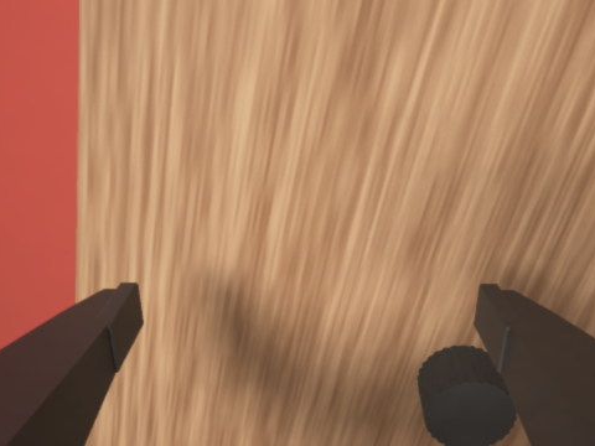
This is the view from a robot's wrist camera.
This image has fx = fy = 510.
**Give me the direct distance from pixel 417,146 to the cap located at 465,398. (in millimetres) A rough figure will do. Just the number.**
90

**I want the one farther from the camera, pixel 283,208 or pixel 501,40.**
pixel 283,208

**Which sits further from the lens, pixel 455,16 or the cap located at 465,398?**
cap located at 465,398

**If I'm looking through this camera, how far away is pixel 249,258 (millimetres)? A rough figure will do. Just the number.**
187

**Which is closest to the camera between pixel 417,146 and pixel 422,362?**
pixel 417,146

